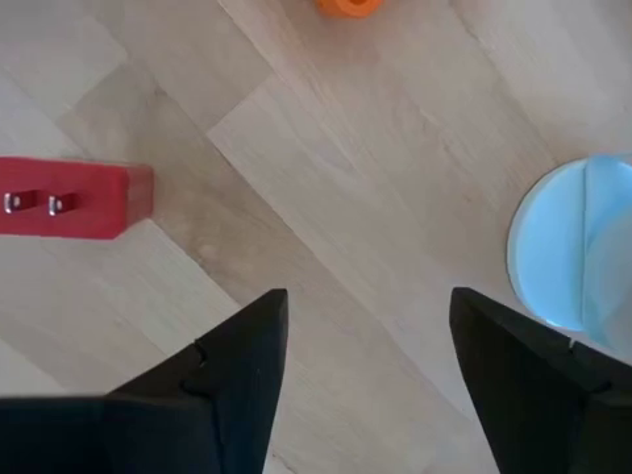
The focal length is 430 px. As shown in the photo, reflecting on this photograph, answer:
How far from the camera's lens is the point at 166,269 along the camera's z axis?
0.222 metres

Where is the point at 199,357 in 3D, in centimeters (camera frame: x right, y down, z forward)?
(-1.9, 1.9, 7.0)

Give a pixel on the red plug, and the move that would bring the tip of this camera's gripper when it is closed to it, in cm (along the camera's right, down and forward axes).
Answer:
(66, 198), offset (-10.2, -3.1, 4.3)

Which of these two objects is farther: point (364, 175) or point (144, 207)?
point (364, 175)

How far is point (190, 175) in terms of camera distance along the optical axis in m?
0.215

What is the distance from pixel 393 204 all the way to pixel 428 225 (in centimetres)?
2.5

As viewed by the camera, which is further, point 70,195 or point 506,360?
point 70,195

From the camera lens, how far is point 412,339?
0.819 feet

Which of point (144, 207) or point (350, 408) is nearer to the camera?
point (144, 207)

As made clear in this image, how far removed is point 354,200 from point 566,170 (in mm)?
124

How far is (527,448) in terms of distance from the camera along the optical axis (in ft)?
0.233

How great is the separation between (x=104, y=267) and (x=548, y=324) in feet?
0.833

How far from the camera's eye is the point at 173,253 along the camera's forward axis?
0.723ft

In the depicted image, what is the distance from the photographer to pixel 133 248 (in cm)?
21.7

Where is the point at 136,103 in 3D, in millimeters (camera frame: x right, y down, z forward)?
(-85, -64, 206)

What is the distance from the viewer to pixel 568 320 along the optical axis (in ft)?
0.810

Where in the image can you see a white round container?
(631, 257)

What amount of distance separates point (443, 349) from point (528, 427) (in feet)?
0.628

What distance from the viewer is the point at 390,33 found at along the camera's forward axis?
0.218 m
